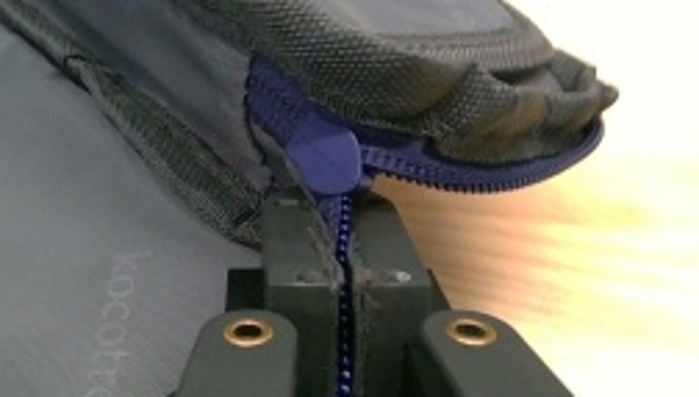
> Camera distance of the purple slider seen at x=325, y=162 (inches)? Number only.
3.9
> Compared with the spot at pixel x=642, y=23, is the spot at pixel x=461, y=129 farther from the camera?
nope
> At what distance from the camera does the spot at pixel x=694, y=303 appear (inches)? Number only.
6.3
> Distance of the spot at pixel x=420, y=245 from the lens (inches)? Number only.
6.7
